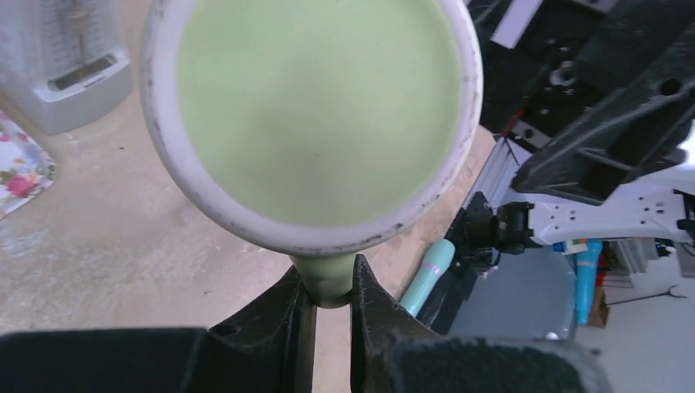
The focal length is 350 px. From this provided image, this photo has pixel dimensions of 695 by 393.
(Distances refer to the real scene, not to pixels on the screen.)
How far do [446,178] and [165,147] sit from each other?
64mm

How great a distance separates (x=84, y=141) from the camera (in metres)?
0.343

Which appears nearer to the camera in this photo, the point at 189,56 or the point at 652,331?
the point at 189,56

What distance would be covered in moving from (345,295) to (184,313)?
33.5cm

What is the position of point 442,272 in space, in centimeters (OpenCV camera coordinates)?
(15.5, 12.5, 60.6)

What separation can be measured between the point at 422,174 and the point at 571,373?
56mm

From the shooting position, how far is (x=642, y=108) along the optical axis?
0.510 feet

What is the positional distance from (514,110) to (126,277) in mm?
379

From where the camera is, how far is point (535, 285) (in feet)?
2.881

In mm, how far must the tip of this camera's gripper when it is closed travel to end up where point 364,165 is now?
74

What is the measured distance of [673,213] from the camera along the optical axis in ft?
1.478

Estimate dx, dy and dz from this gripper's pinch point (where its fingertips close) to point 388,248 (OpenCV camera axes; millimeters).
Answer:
(66, 57, 436)

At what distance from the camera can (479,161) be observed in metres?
0.802

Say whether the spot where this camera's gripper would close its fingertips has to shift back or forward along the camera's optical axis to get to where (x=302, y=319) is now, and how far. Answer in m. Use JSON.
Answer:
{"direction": "back", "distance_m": 0.059}

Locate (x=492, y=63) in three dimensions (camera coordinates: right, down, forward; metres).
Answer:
(0.090, -0.088, 0.226)

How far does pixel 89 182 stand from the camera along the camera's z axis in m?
0.341

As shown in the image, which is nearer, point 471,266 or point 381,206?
point 381,206

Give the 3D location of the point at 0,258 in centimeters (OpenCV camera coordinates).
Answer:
(-30.0, 5.0, 29.7)

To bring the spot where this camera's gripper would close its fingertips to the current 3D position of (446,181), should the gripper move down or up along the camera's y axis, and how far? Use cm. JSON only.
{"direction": "up", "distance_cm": 2.9}

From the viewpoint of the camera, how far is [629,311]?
1.589 m

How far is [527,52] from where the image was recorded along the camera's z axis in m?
0.220

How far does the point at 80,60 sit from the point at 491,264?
0.706 m

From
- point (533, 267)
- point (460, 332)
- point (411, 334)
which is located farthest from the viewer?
point (533, 267)

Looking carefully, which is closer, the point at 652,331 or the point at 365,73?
the point at 365,73

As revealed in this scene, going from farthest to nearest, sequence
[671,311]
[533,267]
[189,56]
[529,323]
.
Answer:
[671,311]
[533,267]
[529,323]
[189,56]

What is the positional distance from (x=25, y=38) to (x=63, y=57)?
0.027m

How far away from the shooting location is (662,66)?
15.7cm
